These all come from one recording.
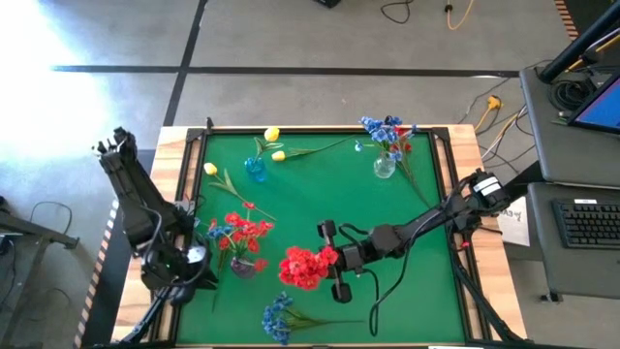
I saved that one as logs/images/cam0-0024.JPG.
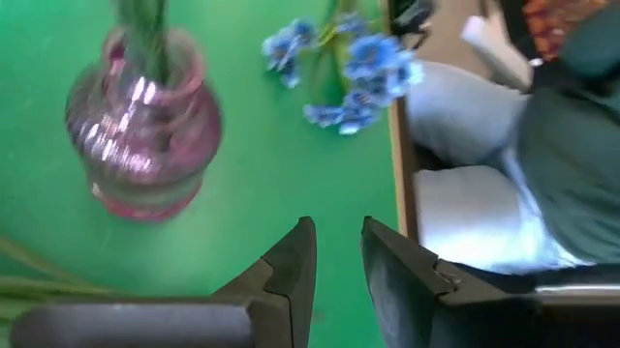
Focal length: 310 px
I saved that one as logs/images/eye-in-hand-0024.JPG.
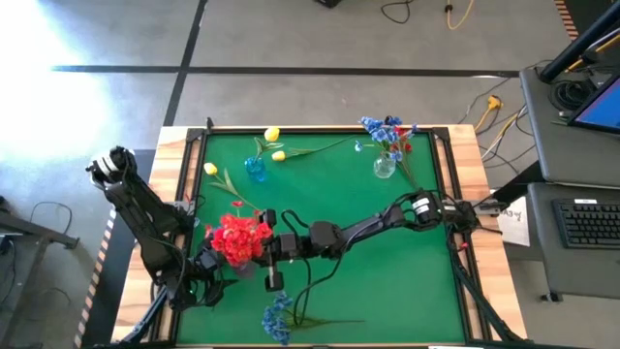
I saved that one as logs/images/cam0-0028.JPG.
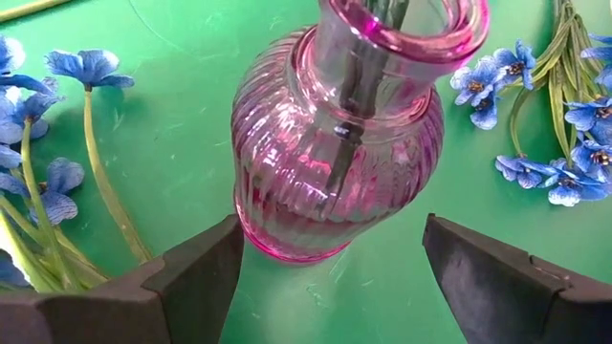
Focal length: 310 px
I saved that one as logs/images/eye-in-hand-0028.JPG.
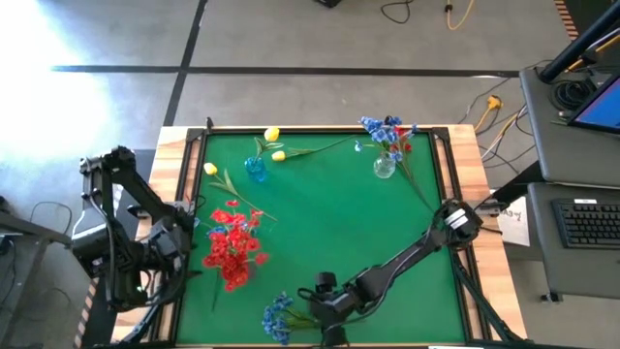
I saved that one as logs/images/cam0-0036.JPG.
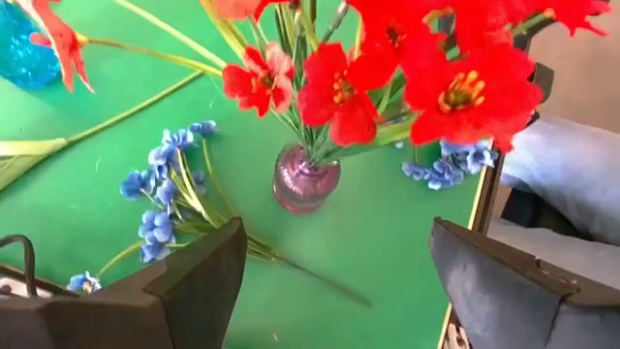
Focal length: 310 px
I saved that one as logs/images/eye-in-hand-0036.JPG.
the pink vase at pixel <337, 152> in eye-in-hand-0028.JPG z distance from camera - 7.6 cm
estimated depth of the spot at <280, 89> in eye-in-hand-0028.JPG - 7.7 cm
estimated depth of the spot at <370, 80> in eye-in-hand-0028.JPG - 6.1 cm
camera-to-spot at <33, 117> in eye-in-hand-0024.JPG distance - 18.6 cm
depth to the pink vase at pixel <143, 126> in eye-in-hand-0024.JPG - 11.1 cm
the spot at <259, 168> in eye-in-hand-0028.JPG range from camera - 8.4 cm
